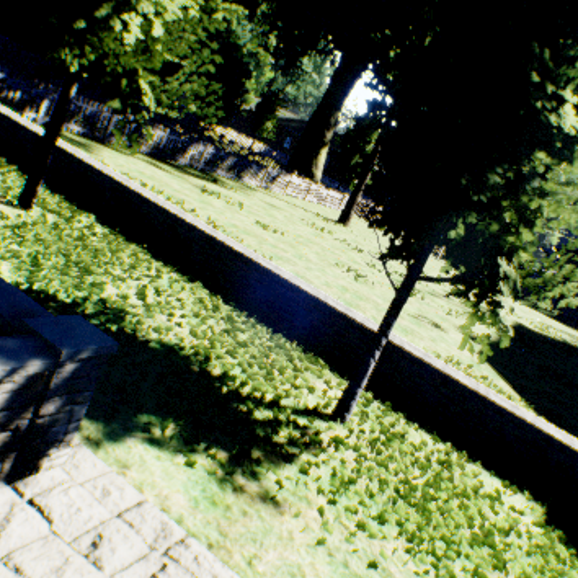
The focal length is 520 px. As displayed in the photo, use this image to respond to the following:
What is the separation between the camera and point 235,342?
24.9 feet

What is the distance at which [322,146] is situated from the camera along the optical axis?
43.3 metres

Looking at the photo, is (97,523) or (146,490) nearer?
(97,523)

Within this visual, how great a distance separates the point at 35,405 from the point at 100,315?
9.89ft

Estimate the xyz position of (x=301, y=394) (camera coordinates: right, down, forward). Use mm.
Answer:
(205, 1354, 6883)

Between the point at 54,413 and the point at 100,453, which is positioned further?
the point at 100,453

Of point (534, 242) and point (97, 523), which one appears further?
point (534, 242)

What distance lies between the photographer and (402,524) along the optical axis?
510 cm

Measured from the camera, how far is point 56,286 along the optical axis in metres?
7.20

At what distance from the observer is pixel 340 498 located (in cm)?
521

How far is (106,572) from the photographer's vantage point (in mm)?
3615

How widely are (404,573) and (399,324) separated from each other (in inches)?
347

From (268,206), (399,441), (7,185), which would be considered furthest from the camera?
(268,206)

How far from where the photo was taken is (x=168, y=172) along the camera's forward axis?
66.7ft

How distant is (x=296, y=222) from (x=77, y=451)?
18317 mm

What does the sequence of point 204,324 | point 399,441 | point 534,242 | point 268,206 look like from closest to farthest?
point 534,242 < point 399,441 < point 204,324 < point 268,206

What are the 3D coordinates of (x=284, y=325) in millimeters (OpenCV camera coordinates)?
(-7, 631, 9317)

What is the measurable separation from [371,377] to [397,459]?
2292 millimetres

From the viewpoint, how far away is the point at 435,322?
49.4 feet

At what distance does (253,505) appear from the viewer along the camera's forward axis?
15.4 ft

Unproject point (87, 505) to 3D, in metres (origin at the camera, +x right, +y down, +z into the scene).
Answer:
(-1.38, 1.53, 4.08)

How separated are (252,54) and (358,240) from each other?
55080 mm

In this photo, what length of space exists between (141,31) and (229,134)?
52.4 m
